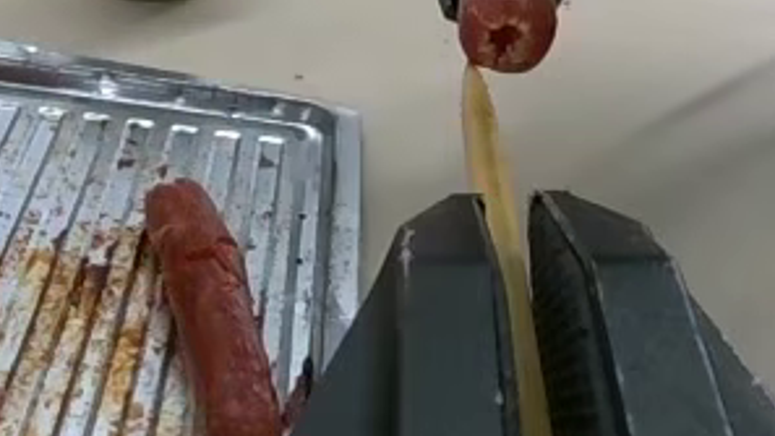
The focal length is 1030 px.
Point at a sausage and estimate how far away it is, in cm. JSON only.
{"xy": [207, 285], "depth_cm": 23.6}
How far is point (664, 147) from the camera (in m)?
0.349
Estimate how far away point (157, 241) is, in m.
0.252
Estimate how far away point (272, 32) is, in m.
0.387
